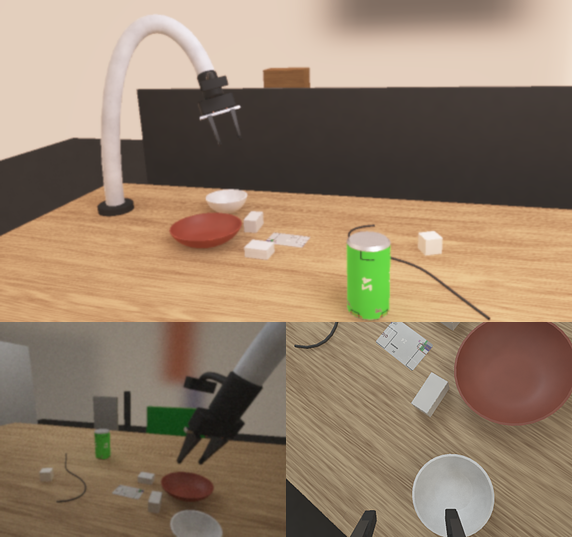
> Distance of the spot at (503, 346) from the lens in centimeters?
30.7cm
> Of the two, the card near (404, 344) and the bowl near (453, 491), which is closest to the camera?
the bowl
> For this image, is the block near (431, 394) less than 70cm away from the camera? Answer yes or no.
yes
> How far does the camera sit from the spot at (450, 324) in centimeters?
31.6cm
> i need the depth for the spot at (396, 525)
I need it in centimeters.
30.8cm
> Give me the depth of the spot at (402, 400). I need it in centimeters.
33.1cm
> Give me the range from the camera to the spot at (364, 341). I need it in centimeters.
35.5cm
